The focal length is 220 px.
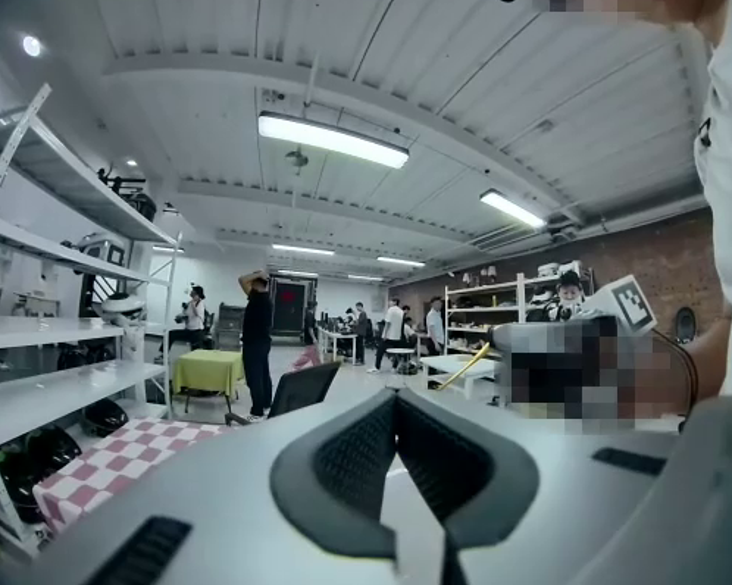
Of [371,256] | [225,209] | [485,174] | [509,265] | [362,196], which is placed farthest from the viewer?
[371,256]

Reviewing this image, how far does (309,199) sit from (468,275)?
11.277 feet

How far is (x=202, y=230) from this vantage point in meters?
3.712

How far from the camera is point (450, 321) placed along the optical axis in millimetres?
5083

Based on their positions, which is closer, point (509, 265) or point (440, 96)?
point (440, 96)

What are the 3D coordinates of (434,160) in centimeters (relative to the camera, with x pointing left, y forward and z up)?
(-72.6, 211.7, 143.6)

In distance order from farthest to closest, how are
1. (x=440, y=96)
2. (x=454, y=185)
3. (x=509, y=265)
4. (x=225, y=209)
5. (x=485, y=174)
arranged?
1. (x=509, y=265)
2. (x=225, y=209)
3. (x=454, y=185)
4. (x=485, y=174)
5. (x=440, y=96)

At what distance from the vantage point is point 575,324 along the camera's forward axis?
16.5cm

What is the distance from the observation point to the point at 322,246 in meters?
4.902

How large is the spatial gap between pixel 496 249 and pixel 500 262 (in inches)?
18.15

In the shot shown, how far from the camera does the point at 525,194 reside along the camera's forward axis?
2.396 metres

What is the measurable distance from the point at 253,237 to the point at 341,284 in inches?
89.35

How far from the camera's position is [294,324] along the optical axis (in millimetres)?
5334

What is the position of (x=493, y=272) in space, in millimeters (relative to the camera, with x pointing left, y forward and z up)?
(-2421, 3831, 368)

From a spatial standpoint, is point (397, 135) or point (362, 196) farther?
point (362, 196)

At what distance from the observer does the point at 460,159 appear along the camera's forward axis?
2003 mm

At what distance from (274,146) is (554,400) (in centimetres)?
273.5

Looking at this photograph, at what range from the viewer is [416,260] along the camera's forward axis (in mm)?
4849

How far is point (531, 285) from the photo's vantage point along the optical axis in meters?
3.226

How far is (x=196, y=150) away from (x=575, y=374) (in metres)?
3.263

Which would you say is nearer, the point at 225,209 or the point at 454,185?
the point at 454,185

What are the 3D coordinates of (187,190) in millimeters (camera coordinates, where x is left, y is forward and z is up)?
(2508, 2496, 1376)

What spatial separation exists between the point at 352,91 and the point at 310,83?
30.7cm
